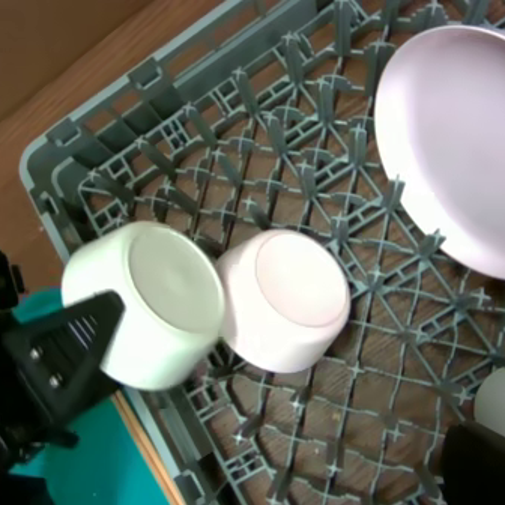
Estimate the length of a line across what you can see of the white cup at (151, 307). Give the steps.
Actual span ≈ 10.6 cm
Opposite edges: (111, 234), (188, 373)
Span in pixels = √((188 − 111)² + (373 − 234)²) = 159 px
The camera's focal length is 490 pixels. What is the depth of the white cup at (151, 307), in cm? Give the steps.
Distance from the camera = focal length × actual span ÷ span in pixels = 490 × 10.6 ÷ 159 = 32.7 cm
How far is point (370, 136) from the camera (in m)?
0.457
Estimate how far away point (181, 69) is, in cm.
46.9
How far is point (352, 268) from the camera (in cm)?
45.5
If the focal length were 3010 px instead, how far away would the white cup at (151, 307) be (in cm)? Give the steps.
Distance from the camera = focal length × actual span ÷ span in pixels = 3010 × 10.6 ÷ 159 = 200.7 cm
